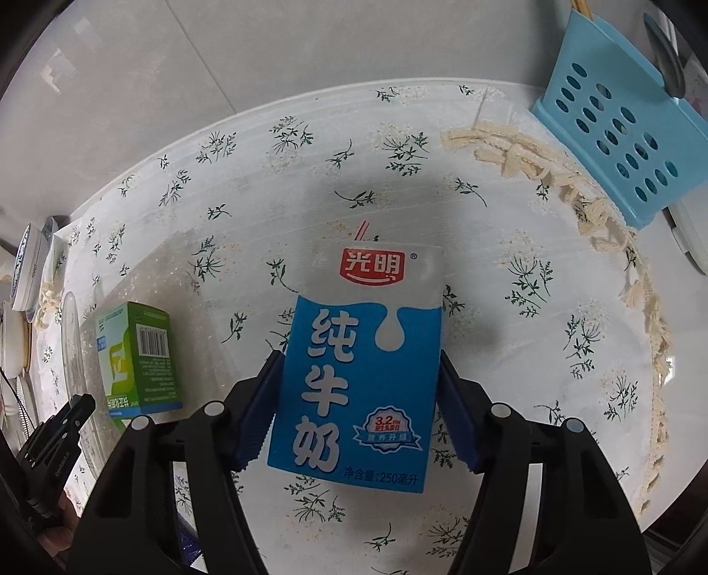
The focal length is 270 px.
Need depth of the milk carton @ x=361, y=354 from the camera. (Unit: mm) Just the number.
104

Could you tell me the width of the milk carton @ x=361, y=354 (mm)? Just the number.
61

